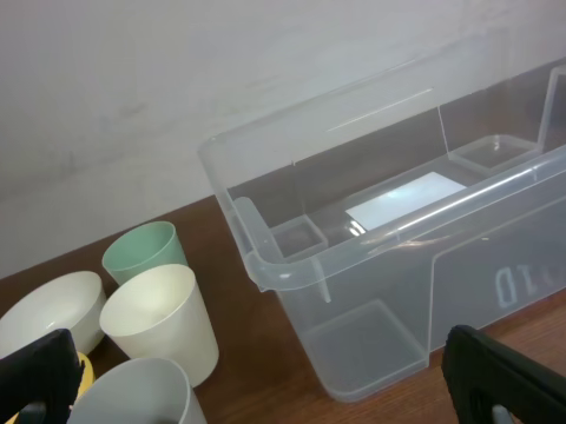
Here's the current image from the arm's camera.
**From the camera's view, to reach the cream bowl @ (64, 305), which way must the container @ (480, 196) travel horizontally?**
left

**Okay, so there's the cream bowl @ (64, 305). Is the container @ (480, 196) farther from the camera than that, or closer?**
closer

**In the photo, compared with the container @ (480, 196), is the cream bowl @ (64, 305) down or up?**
down

